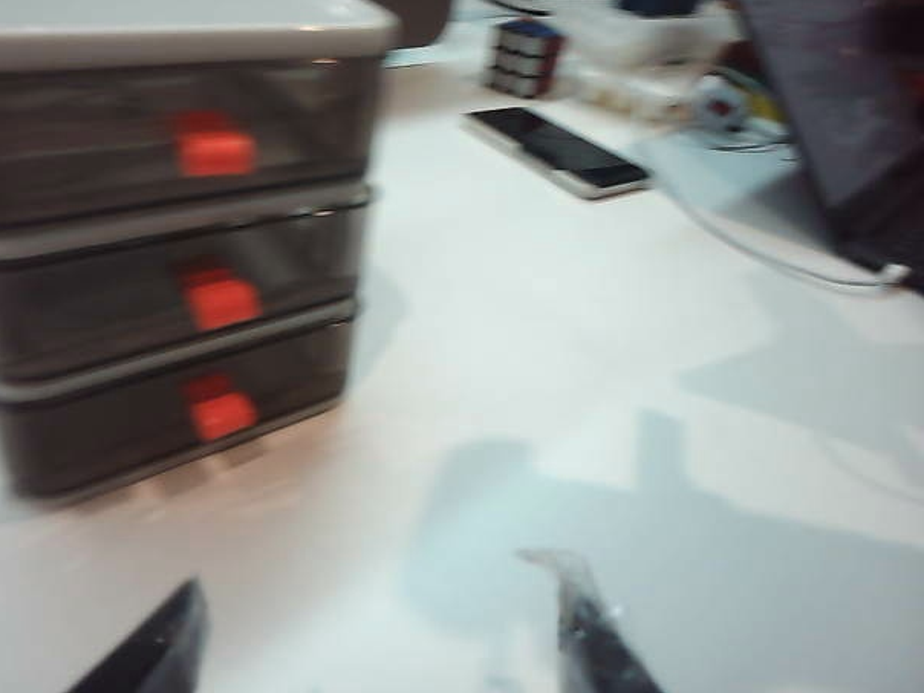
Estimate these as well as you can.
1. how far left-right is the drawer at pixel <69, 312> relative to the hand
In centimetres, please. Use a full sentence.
The horizontal offset in the image from the tool tip to the drawer at pixel <69, 312> is 10.6cm to the left.
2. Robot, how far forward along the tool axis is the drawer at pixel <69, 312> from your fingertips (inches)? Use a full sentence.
The drawer at pixel <69, 312> lies ahead of the gripper tips, along the gripper axis, by 4.8in.
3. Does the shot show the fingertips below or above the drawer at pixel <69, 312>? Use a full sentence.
In the shot, the fingertips are below the drawer at pixel <69, 312>.
